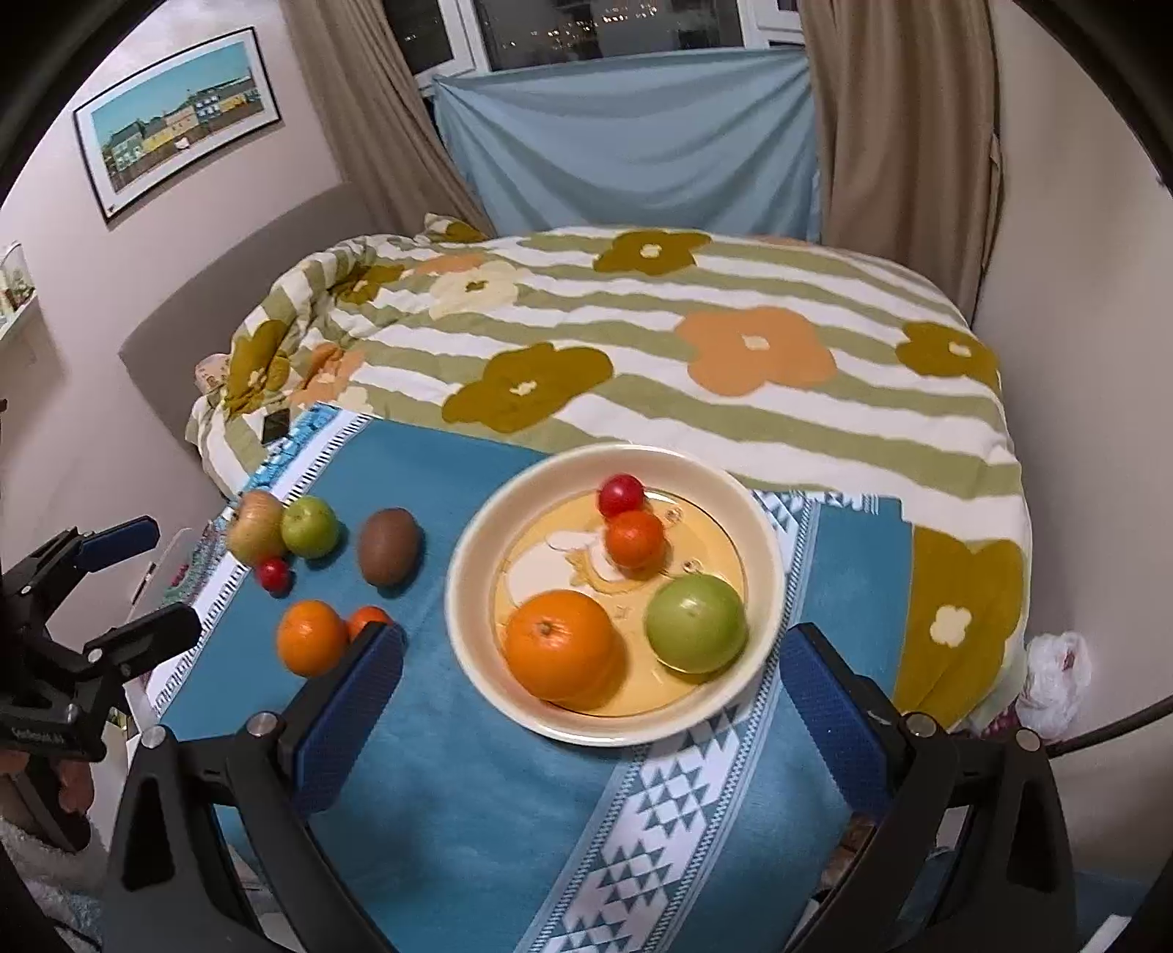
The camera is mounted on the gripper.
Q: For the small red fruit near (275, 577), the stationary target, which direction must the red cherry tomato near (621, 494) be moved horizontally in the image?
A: Left.
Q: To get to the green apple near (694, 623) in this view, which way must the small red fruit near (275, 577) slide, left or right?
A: Right.
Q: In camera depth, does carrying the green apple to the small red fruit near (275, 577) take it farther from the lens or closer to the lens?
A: Farther.
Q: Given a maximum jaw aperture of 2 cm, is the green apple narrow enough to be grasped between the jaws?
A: No.
